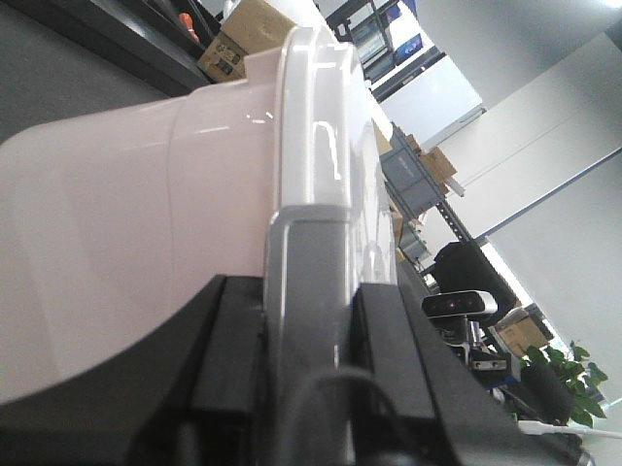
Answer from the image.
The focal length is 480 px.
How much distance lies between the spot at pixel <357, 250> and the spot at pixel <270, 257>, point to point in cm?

2.0 centimeters

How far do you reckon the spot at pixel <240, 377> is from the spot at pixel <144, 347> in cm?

1.8 centimeters

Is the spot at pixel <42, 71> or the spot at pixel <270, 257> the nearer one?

The spot at pixel <270, 257>

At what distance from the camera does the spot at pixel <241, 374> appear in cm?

8.2 centimeters

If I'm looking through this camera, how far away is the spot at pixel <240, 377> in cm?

8.1 centimeters

